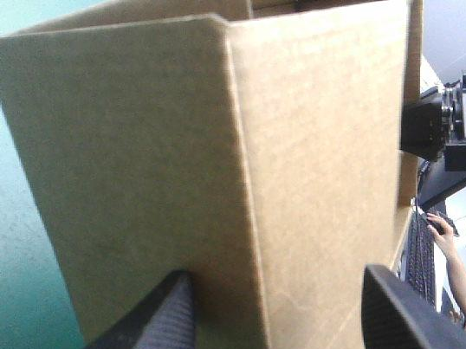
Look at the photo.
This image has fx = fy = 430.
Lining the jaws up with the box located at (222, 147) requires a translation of 1.3 cm left and 4.7 cm up.
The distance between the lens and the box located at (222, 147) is 9.4 cm.
